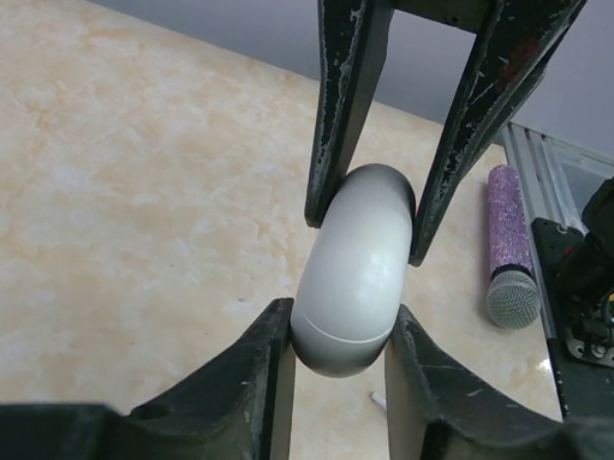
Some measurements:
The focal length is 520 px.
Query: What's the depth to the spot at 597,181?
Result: 74.3 cm
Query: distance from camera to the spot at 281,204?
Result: 52.8 cm
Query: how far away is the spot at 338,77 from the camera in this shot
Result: 12.8 cm
